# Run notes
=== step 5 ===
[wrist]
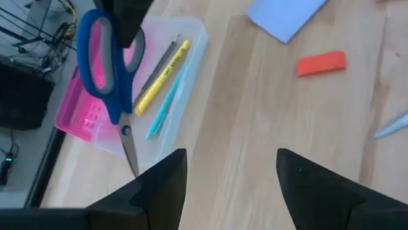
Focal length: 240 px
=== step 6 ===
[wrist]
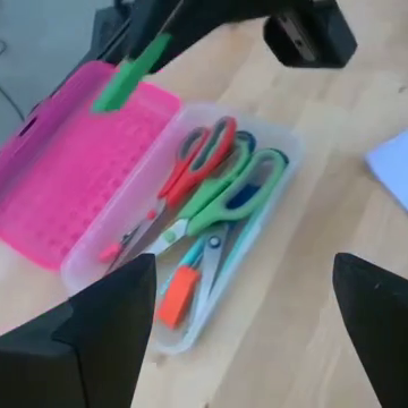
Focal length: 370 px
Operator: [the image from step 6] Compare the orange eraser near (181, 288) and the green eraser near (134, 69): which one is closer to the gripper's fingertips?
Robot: green eraser
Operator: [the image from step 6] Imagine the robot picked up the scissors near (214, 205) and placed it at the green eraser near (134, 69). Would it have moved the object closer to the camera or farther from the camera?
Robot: closer
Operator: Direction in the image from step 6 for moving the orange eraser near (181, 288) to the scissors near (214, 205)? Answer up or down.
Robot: up
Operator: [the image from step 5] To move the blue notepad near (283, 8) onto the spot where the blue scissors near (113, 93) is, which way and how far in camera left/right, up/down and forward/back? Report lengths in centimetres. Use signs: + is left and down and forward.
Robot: [+17.9, +11.9, -9.2]
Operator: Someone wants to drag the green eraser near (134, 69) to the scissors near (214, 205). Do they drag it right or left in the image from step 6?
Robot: right
